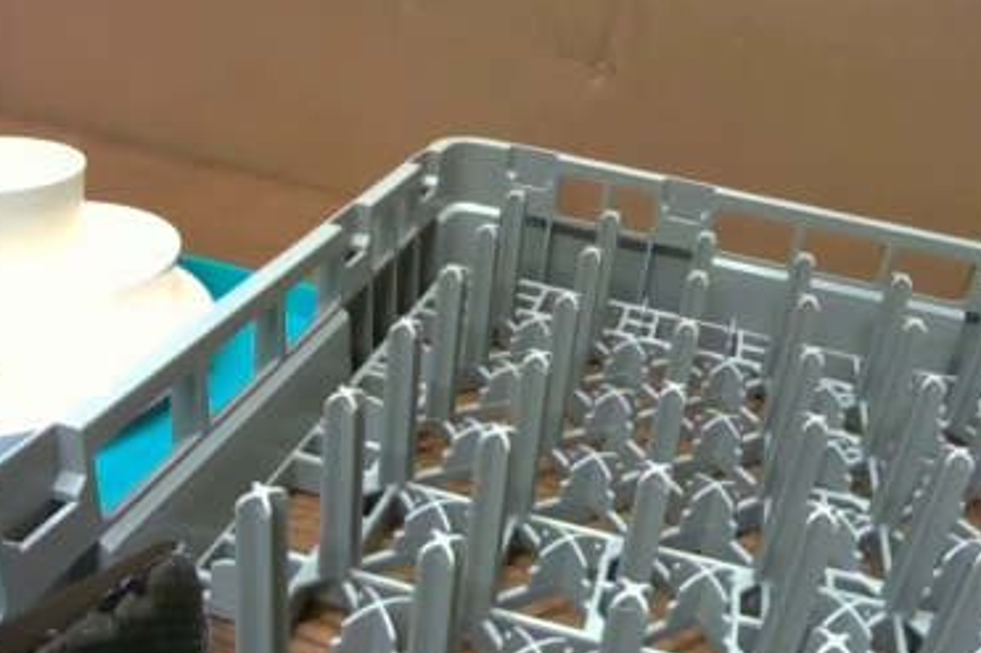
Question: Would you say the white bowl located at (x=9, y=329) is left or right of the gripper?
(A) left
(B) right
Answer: (A)

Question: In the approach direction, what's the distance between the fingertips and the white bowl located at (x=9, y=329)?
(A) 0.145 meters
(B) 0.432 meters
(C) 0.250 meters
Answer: (C)

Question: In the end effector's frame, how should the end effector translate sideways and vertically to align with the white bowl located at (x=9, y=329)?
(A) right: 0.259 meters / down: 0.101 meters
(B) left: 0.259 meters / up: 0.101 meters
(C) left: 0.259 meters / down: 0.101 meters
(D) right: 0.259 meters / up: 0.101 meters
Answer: (C)

